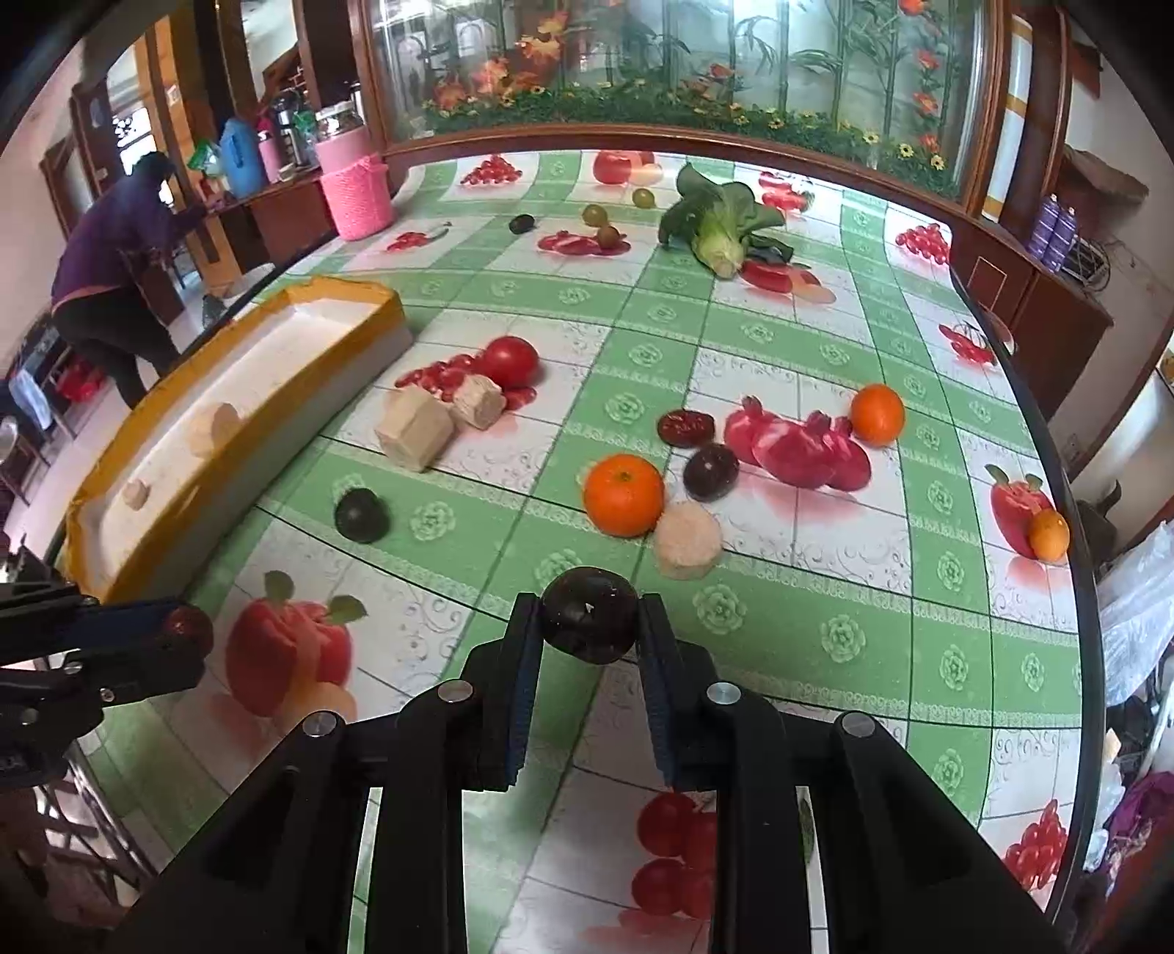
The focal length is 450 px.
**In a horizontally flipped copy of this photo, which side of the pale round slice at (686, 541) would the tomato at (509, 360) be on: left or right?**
right

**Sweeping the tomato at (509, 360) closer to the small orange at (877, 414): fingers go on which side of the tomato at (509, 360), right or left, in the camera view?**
left

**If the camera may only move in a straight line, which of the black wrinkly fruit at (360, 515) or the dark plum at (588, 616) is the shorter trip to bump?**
the dark plum

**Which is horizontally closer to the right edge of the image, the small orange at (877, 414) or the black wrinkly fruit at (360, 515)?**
the small orange

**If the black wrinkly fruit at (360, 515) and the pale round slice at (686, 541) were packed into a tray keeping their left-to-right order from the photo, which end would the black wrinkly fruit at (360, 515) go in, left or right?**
left

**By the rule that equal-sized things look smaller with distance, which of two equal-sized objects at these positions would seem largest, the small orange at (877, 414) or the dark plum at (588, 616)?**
the dark plum

